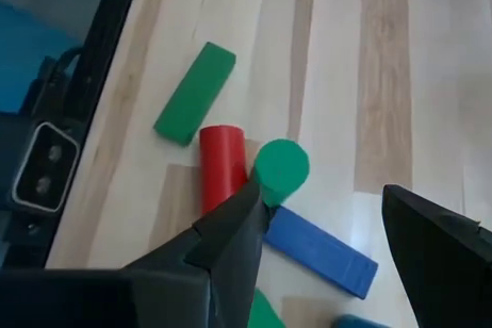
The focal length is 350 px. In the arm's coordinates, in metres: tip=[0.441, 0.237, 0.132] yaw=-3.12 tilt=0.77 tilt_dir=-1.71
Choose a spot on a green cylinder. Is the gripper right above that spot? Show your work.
Green cylinder: at (281, 167)
Spot straight below the gripper: (281, 239)
Gap right in the image ≈ -0.006 m
Gap up in the image ≈ 0.031 m
Image right, in the arm's axes = (cos(yaw), sin(yaw)) = (cos(-3.12), sin(-3.12)) = (-1.000, -0.022)
Image up, in the arm's axes = (-sin(yaw), cos(yaw)) = (0.022, -1.000)
Move = gap right * image right + gap up * image up = -0.006 * (-1.000, -0.022) + 0.031 * (0.022, -1.000) = (0.007, -0.031) m
Goal = tip + move = (0.441, 0.237) + (0.007, -0.031) = (0.448, 0.206) m
Length of the move = sqrt(0.007^2 + (-0.031)^2) = 0.032 m
Lined up (within 0.02 m)? 0.032 >= 0.02, so no
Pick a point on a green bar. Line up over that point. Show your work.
Green bar: at (194, 93)
Spot straight below the gripper: (281, 239)
Gap right in the image ≈ -0.062 m
Gap up in the image ≈ 0.094 m
Image right, in the arm's axes = (cos(yaw), sin(yaw)) = (cos(-3.12), sin(-3.12)) = (-1.000, -0.022)
Image up, in the arm's axes = (-sin(yaw), cos(yaw)) = (0.022, -1.000)
Move = gap right * image right + gap up * image up = -0.062 * (-1.000, -0.022) + 0.094 * (0.022, -1.000) = (0.064, -0.093) m
Goal = tip + move = (0.441, 0.237) + (0.064, -0.093) = (0.505, 0.144) m
Length of the move = sqrt(0.064^2 + (-0.093)^2) = 0.113 m
Lined up before the move (within 0.02 m)? 0.113 >= 0.02, so no
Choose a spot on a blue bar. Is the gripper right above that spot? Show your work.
Blue bar: at (318, 251)
Spot straight below the gripper: (281, 239)
Gap right in the image ≈ 0.024 m
Gap up in the image ≈ -0.008 m
Image right, in the arm's axes = (cos(yaw), sin(yaw)) = (cos(-3.12), sin(-3.12)) = (-1.000, -0.022)
Image up, in the arm's axes = (-sin(yaw), cos(yaw)) = (0.022, -1.000)
Move = gap right * image right + gap up * image up = 0.024 * (-1.000, -0.022) + (-0.008) * (0.022, -1.000) = (-0.024, 0.007) m
Goal = tip + move = (0.441, 0.237) + (-0.024, 0.007) = (0.417, 0.244) m
Length of the move = sqrt((-0.024)^2 + 0.007^2) = 0.025 m
Lined up (within 0.02 m)? 0.025 >= 0.02, so no
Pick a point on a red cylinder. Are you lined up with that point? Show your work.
Red cylinder: at (222, 162)
Spot straight below the gripper: (281, 239)
Gap right in the image ≈ -0.039 m
Gap up in the image ≈ 0.043 m
Image right, in the arm's axes = (cos(yaw), sin(yaw)) = (cos(-3.12), sin(-3.12)) = (-1.000, -0.022)
Image up, in the arm's axes = (-sin(yaw), cos(yaw)) = (0.022, -1.000)
Move = gap right * image right + gap up * image up = -0.039 * (-1.000, -0.022) + 0.043 * (0.022, -1.000) = (0.040, -0.042) m
Goal = tip + move = (0.441, 0.237) + (0.040, -0.042) = (0.481, 0.195) m
Length of the move = sqrt(0.040^2 + (-0.042)^2) = 0.058 m
Lined up (within 0.02 m)? 0.058 >= 0.02, so no
